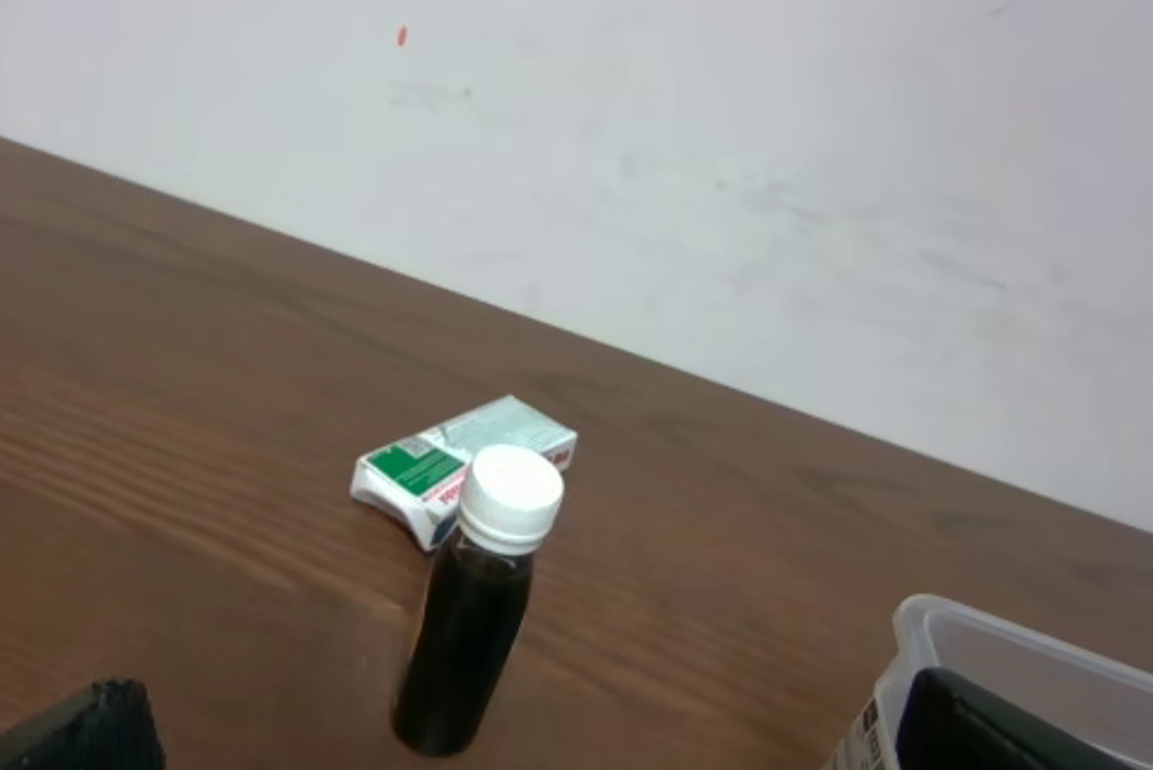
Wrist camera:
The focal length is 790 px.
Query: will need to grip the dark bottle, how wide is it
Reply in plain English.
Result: Around 31 millimeters, I'd say.
